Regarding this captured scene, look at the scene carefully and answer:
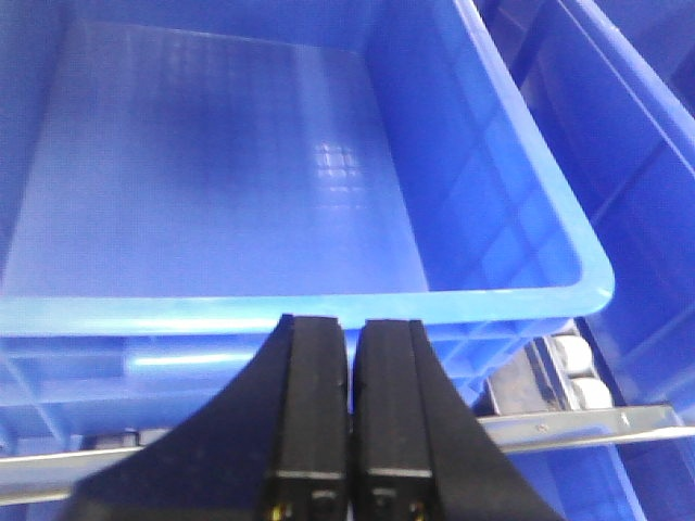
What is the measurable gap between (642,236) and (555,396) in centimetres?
13.0

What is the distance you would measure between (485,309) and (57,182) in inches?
13.26

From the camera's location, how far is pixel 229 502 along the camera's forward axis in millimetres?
60

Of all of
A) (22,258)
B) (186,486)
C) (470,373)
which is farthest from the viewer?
(22,258)

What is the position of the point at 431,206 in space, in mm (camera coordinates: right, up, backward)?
(74, 23, -411)

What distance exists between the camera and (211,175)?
1.470 ft

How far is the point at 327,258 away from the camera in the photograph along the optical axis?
1.377 ft

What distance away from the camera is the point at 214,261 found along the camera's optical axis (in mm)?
393

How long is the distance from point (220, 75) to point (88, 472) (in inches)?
14.62

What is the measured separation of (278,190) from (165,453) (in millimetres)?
393

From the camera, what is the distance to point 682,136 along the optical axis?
33.7 cm

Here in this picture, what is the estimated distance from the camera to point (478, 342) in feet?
0.880

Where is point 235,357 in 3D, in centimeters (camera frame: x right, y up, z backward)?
(-4.0, -4.8, -21.4)

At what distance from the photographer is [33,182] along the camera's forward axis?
1.321 ft

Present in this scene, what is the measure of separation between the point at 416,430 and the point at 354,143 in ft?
1.443

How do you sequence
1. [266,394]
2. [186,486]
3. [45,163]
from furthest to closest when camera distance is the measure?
[45,163], [266,394], [186,486]

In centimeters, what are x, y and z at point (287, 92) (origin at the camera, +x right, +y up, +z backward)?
(-4.7, 14.4, -53.7)

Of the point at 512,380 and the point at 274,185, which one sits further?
the point at 274,185

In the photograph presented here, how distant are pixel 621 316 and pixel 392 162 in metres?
0.224

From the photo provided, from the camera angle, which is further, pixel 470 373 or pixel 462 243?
pixel 462 243

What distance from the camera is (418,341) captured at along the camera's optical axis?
0.346ft

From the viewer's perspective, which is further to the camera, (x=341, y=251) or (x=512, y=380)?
(x=341, y=251)

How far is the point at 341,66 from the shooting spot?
582 mm
